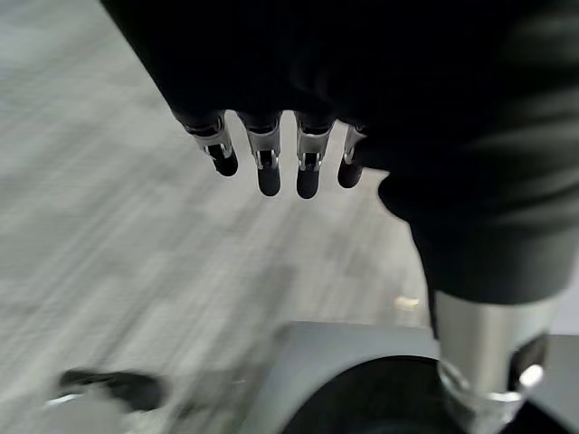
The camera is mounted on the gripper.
Question: Pixel (545, 324) is it farther from camera than pixel (199, 406)?
Answer: no

Question: Give me the direct distance from pixel (121, 290) to pixel (95, 382). [mm]
Answer: 157 mm

Question: Checking: how far is pixel (83, 366) from my camera right now? [mm]
Answer: 480 mm

Question: So how far away from us is pixel (137, 165) in this picture? [mm]
Answer: 603 mm

Question: need distance pixel (134, 296) to pixel (137, 165)
[mm]
Answer: 273 mm

Question: How far away from the viewer does pixel (95, 382) sit? [mm]
Answer: 481 mm

